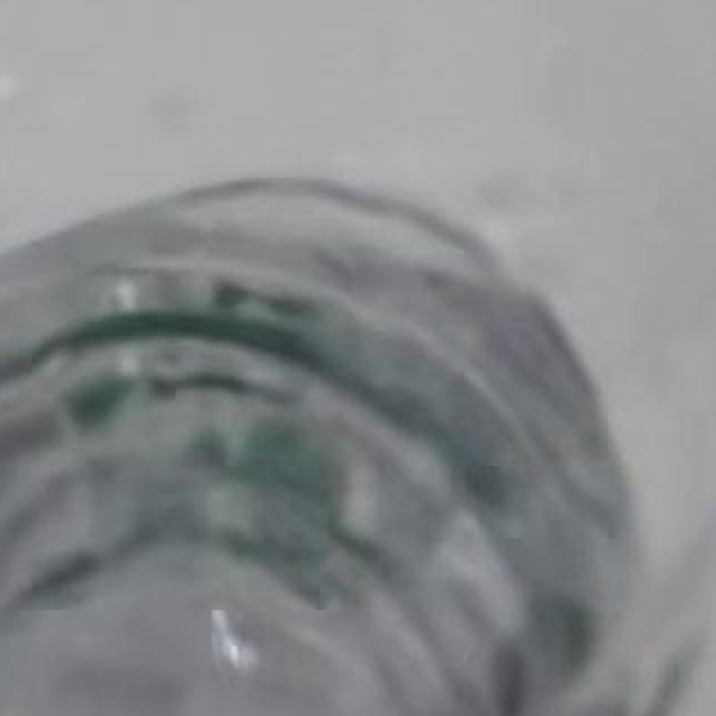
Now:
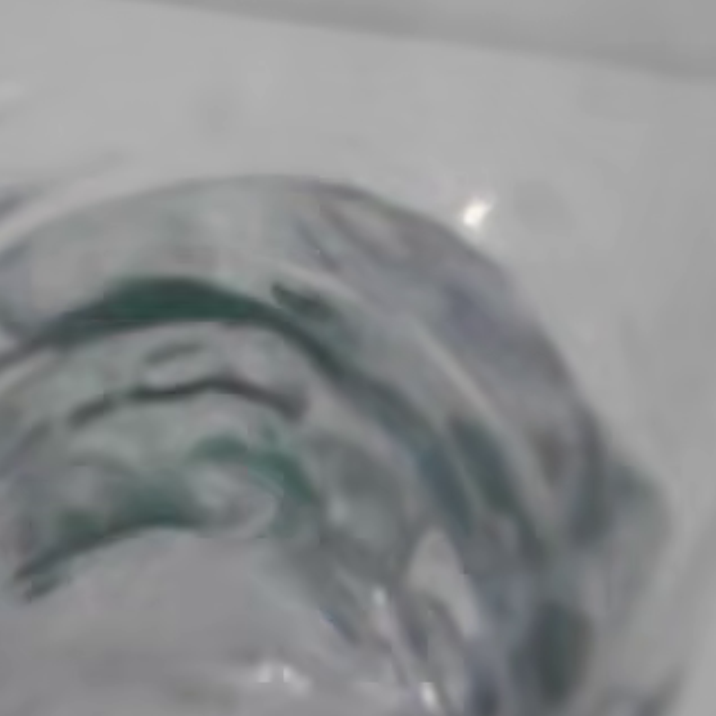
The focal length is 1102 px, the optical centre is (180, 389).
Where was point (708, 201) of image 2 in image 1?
out of view
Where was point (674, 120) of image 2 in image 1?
out of view
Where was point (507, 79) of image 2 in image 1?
out of view
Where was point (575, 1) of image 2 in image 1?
out of view
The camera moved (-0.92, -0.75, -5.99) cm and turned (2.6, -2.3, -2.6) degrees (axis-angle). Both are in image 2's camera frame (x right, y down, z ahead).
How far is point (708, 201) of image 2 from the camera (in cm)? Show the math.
In image 1: out of view, so can't triangulate
Estimated depth ≈ 35.1 cm
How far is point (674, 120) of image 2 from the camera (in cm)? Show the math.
In image 1: out of view, so can't triangulate
Estimated depth ≈ 39.2 cm
